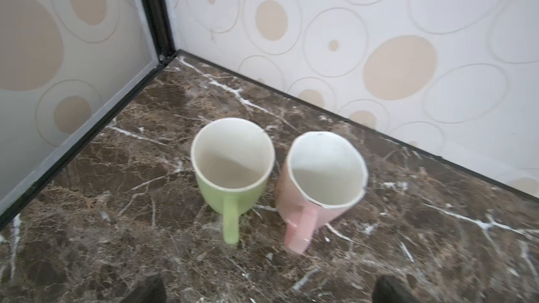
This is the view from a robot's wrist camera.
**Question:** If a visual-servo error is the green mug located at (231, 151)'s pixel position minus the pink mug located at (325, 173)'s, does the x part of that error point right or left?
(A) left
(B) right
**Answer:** (A)

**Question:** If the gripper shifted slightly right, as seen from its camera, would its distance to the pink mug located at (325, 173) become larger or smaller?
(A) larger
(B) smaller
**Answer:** (B)

